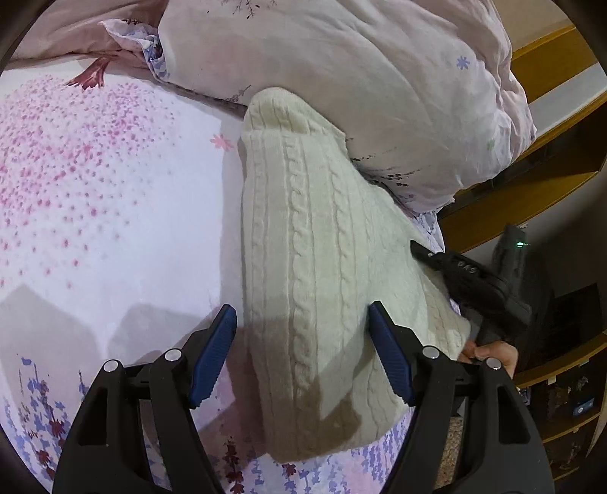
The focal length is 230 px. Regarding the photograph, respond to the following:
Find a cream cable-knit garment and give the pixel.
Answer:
(315, 250)

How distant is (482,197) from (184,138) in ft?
5.850

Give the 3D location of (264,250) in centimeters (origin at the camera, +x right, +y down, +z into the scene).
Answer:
(-2.0, 0.2, 12.2)

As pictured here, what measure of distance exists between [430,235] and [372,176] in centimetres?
26.6

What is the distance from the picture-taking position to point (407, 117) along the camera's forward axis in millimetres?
189

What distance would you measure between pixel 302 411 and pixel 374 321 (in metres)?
0.058

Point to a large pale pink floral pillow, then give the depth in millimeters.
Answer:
(342,76), 154 millimeters

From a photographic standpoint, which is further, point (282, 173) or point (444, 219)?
point (444, 219)

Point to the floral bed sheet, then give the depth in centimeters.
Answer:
(106, 212), 8.7 centimeters

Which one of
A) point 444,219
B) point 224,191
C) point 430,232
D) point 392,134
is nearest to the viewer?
point 224,191

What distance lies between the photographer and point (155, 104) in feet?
0.431

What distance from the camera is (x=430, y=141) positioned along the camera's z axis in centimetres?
21.5

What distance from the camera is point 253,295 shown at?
118 mm

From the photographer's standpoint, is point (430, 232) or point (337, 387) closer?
point (337, 387)

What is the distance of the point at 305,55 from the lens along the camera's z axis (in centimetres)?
13.7

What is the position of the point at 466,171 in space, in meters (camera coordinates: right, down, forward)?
(0.236, -0.109, 0.263)

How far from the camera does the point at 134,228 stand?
96 millimetres

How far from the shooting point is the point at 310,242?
0.119 meters

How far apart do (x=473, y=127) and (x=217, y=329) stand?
31.5 cm

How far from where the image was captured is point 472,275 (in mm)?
184
